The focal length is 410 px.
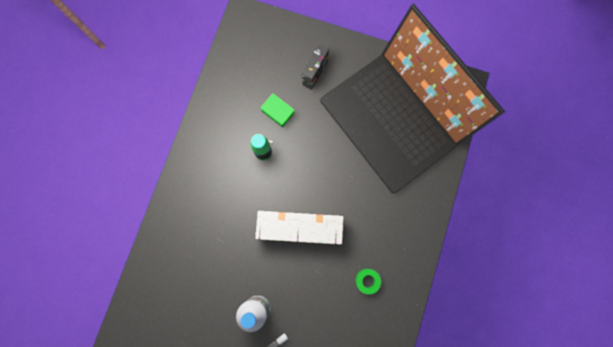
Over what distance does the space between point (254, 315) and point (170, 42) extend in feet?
4.502

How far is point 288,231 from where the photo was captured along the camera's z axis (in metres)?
0.946

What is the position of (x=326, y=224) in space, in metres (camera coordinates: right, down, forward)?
(0.048, 0.119, 0.949)

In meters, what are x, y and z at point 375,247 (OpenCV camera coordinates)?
(0.171, 0.186, 1.006)

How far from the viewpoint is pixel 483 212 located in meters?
1.652

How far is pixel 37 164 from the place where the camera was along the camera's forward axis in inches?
66.79

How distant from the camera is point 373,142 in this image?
41.03 inches

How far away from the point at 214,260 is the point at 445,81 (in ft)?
2.296

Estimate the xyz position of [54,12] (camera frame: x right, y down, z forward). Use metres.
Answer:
(-1.097, -0.702, 1.819)

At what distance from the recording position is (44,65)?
1775mm

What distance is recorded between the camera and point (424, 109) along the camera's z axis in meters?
1.058

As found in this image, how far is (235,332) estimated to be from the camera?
0.971m

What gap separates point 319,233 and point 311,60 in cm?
42.5

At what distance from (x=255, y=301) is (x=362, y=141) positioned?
469 millimetres

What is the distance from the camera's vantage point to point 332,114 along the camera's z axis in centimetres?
105.7

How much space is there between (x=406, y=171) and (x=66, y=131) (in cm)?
144.3

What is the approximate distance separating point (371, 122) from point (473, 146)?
33.19 inches

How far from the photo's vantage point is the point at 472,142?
170.5cm
